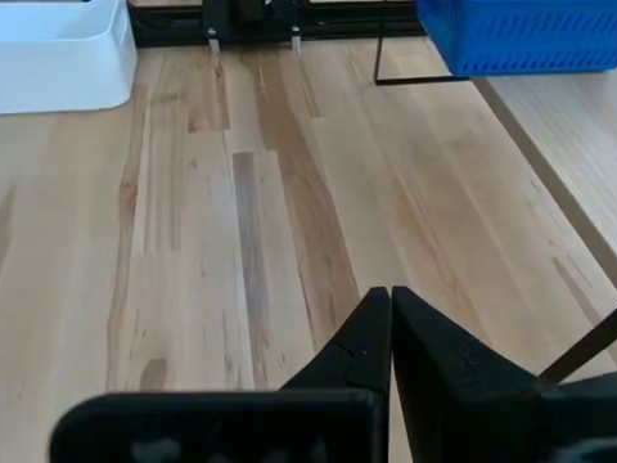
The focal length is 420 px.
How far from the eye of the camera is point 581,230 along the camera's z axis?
19.5 centimetres

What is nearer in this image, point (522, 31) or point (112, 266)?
point (522, 31)

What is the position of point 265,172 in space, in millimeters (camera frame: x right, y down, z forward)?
(-41, -58, 422)

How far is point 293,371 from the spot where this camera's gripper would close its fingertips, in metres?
0.208

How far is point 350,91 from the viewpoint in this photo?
515 millimetres

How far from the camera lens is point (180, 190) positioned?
0.407 metres

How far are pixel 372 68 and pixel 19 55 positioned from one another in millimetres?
383

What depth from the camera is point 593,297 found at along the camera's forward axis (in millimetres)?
328

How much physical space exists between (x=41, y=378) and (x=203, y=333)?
10.6 cm

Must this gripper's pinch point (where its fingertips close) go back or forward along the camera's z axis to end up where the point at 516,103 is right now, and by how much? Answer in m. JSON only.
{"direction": "forward", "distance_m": 0.143}

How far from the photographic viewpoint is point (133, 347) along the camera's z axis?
31.0 centimetres

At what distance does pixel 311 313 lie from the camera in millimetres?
324

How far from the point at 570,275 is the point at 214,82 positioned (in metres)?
0.446

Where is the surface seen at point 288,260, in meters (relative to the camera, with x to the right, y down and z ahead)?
(-0.016, 0.024, 0.356)

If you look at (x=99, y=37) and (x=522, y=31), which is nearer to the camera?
(x=522, y=31)

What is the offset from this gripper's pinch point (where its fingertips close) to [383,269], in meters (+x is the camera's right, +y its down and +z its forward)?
(0.042, 0.014, 0.242)

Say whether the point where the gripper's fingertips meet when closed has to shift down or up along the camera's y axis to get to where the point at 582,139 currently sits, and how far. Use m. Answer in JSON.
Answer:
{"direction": "up", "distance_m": 0.072}

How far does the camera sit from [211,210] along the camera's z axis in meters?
0.392

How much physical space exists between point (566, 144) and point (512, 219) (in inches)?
6.69

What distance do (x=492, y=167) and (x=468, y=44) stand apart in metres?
0.213

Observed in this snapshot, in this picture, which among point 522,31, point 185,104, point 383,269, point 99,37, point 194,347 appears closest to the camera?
point 522,31

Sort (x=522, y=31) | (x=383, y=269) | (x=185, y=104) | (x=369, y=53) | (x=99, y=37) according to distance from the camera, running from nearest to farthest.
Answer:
1. (x=522, y=31)
2. (x=383, y=269)
3. (x=99, y=37)
4. (x=185, y=104)
5. (x=369, y=53)

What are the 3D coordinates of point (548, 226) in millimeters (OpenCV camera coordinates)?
(231, -4, 377)

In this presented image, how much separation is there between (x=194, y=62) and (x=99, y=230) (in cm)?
27.9

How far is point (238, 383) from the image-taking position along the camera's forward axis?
0.957 ft

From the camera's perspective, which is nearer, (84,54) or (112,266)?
(112,266)

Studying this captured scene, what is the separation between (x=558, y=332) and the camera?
31.0cm
